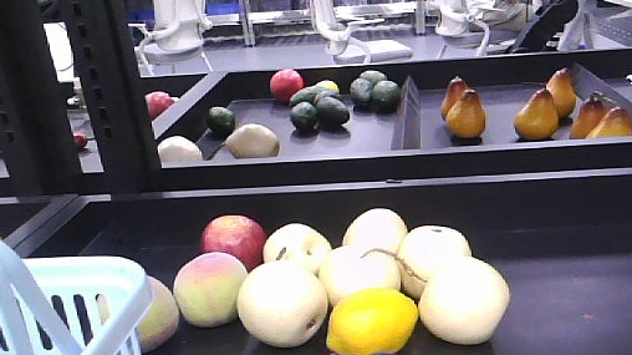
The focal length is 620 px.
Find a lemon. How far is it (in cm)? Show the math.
Pixel: (372, 321)
Edge pixels: (332, 311), (412, 334)
Size in the image = sqrt((412 - 332)^2 + (334 - 311)^2) = 83 px
True size ≈ 7.7 cm
Distance = focal length * true size / size in the image = 620 * 7.7 / 83 = 57.5 cm
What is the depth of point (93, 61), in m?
0.756
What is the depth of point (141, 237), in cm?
82.7
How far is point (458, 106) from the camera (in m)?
1.135
